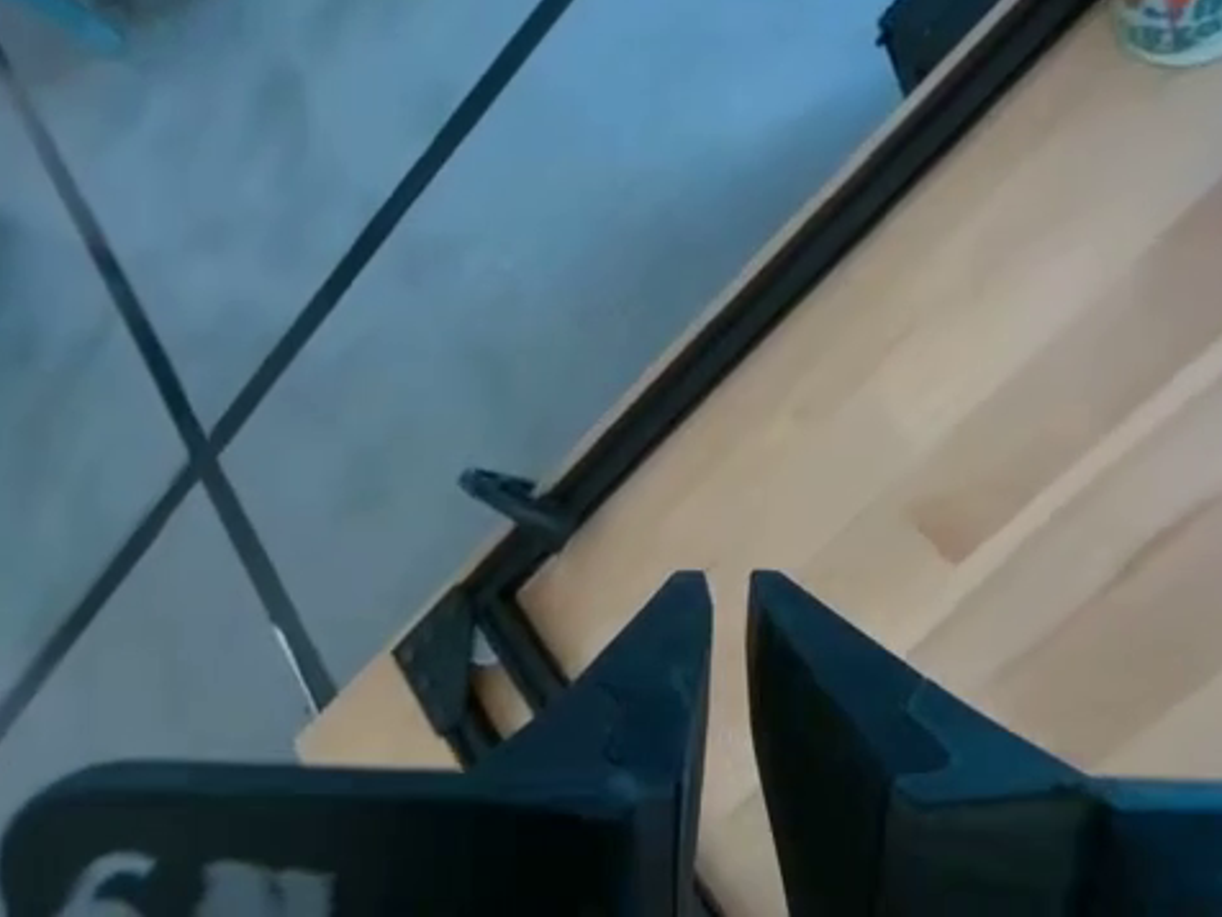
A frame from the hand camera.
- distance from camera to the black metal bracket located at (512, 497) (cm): 45.0
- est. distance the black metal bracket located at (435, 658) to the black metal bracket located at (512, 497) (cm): 10.4
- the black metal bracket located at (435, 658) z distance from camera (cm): 46.6
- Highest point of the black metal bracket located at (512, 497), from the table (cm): 3.4
